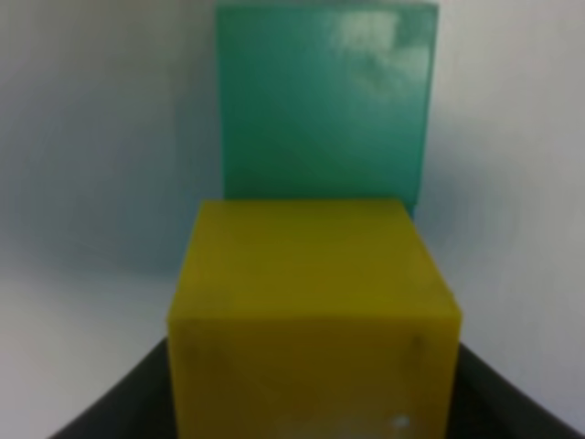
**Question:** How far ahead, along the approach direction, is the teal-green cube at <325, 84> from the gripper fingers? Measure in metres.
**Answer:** About 0.016 metres

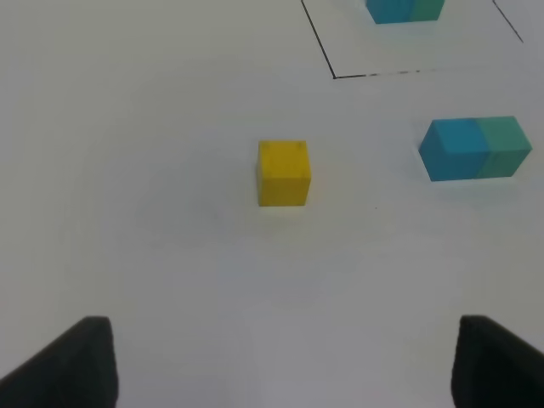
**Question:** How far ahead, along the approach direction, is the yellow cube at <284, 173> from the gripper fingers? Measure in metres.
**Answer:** About 0.287 metres

